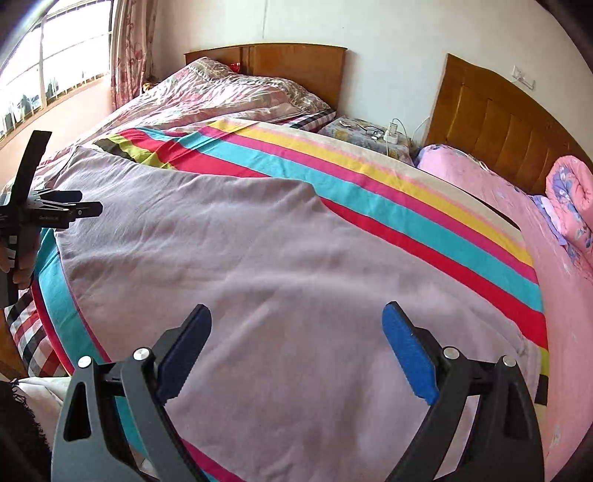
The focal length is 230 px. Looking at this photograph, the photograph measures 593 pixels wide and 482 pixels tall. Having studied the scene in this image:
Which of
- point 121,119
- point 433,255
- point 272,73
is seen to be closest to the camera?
point 433,255

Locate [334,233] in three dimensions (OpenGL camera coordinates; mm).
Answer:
(40, 13, -250)

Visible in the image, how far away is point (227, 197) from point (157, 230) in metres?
0.100

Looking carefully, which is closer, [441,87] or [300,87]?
[441,87]

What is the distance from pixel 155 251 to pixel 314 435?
235mm

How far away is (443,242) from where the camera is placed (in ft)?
0.910

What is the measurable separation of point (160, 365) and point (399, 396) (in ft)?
0.550

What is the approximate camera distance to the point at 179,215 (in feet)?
0.848

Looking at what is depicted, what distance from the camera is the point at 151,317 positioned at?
16.9 centimetres

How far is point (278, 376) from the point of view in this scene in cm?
14.9

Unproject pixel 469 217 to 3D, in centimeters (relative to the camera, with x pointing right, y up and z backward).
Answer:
(31.2, 5.1, -32.9)

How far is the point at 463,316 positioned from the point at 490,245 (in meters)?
0.203

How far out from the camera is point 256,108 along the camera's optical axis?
1060mm

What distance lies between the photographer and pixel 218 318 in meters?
0.178

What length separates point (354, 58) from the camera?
1.079 meters

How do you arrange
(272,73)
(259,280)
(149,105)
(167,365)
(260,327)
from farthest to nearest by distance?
(272,73) → (149,105) → (259,280) → (260,327) → (167,365)

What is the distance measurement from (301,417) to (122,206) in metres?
0.335

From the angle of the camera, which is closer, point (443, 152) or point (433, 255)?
point (433, 255)

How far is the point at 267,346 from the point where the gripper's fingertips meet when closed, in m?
0.062

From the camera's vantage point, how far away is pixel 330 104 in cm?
134.9

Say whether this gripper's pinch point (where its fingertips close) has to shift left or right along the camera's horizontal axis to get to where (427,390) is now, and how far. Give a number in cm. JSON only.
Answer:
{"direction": "right", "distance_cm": 4.7}

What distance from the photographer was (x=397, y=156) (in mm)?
1041

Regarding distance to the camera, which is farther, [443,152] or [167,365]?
[443,152]

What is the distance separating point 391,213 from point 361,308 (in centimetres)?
17.3

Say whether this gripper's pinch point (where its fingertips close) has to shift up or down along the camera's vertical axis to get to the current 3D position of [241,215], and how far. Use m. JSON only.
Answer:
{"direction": "up", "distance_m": 0.071}

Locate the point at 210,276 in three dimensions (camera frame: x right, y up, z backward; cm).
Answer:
(-8.5, -3.0, -20.6)

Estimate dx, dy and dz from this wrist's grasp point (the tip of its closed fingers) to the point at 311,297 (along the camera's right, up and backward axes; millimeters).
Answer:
(10, -10, -68)
